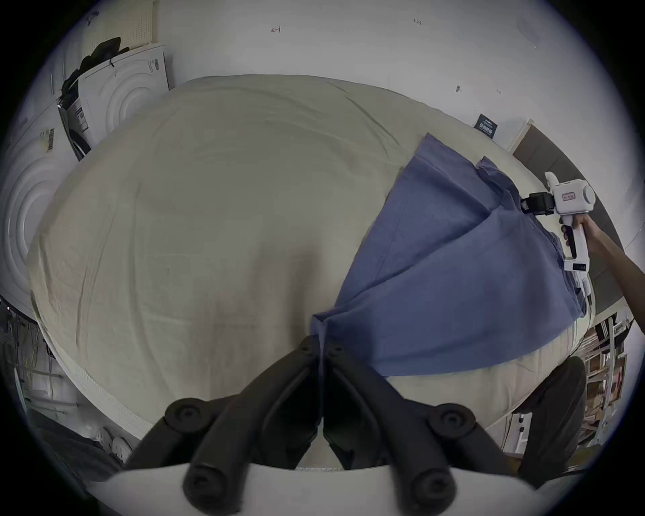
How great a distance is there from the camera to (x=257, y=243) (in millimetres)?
137

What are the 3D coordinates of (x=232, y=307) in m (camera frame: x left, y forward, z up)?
(0.059, 0.114, -0.032)

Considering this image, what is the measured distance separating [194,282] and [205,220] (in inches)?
2.19

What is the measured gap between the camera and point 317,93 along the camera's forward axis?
363 mm

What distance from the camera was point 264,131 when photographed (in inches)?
8.57

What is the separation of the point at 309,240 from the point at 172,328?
0.120 m

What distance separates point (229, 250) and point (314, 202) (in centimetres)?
8.1

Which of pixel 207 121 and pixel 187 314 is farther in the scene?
pixel 207 121

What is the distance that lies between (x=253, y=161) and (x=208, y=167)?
0.053 meters

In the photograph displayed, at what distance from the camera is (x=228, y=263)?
12.6 cm

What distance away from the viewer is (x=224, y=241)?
0.435ft

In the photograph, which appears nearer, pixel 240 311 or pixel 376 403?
pixel 376 403

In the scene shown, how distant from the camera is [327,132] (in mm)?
232

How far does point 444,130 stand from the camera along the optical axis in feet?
1.300

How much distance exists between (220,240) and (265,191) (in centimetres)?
6.0

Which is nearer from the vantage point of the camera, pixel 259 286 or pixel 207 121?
pixel 259 286

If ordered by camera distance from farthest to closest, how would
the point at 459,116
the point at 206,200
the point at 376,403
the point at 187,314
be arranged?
the point at 459,116 → the point at 206,200 → the point at 187,314 → the point at 376,403

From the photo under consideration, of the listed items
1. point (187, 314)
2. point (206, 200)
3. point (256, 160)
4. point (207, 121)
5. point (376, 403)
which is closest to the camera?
point (376, 403)

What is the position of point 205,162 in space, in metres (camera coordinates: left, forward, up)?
(0.136, 0.176, 0.112)

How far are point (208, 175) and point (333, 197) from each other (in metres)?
0.135

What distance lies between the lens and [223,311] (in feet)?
0.363

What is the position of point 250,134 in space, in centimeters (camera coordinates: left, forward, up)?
(9.8, 21.2, 16.9)

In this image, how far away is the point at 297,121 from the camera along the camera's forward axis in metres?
0.242
